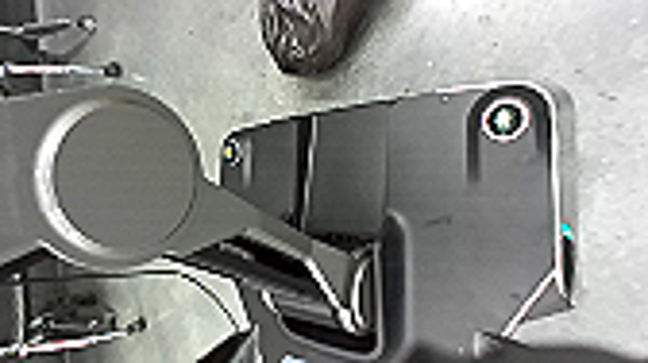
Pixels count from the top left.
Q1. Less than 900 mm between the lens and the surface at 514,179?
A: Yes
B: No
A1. A

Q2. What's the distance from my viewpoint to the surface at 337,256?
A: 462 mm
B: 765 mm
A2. A

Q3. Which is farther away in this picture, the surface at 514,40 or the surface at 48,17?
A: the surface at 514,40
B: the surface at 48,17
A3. B

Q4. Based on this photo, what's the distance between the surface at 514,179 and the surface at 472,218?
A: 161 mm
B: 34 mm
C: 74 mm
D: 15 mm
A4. C

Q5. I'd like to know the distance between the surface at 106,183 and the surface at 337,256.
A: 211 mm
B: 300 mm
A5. B

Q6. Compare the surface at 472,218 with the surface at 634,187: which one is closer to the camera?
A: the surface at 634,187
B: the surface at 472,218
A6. B

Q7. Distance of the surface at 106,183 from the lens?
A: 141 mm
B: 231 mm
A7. B

